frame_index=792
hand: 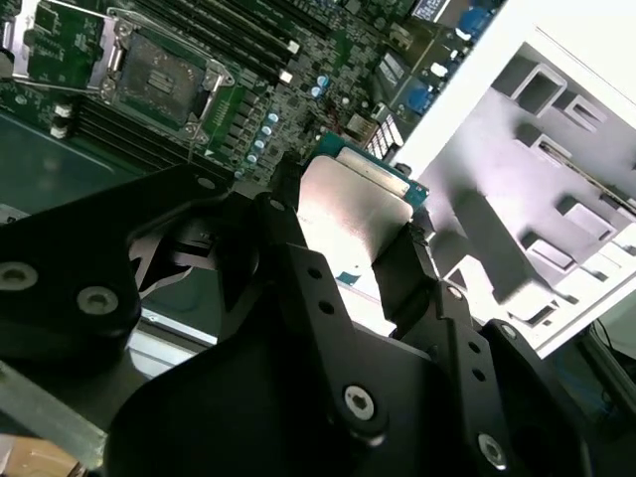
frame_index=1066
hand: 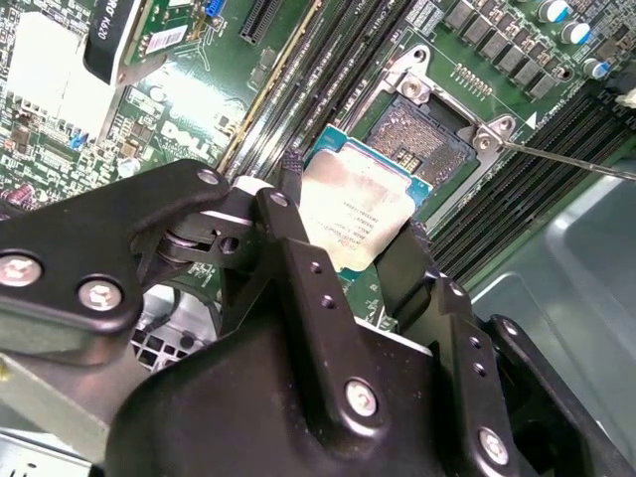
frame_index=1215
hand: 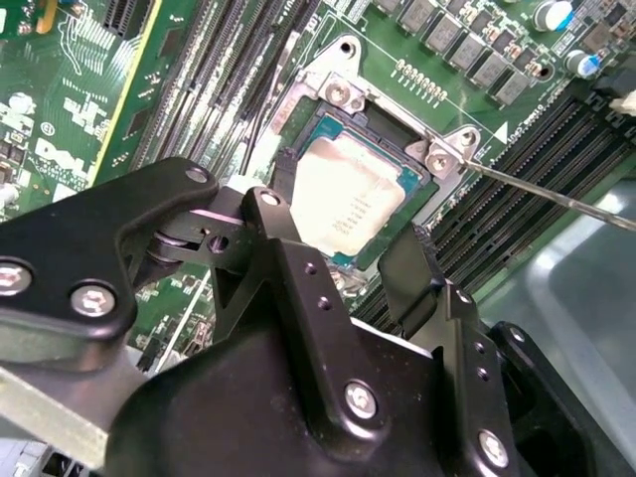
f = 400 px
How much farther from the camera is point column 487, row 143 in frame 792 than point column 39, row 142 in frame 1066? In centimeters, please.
14.4 cm

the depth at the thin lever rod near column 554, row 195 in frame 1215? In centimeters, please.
10.8 cm

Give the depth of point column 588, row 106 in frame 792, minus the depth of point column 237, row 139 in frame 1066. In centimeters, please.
10.6 cm

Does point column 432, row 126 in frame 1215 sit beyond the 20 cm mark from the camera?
No

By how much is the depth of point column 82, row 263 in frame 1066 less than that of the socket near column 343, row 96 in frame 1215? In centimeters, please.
7.4 cm

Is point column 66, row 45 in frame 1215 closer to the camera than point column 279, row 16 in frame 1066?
Yes

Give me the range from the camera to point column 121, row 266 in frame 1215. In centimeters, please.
6.8 cm

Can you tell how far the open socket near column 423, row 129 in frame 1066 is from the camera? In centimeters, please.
19.4 cm

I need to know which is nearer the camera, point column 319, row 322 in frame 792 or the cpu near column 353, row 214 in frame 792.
Point column 319, row 322 in frame 792

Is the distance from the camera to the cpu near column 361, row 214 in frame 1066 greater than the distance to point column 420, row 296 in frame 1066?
Yes

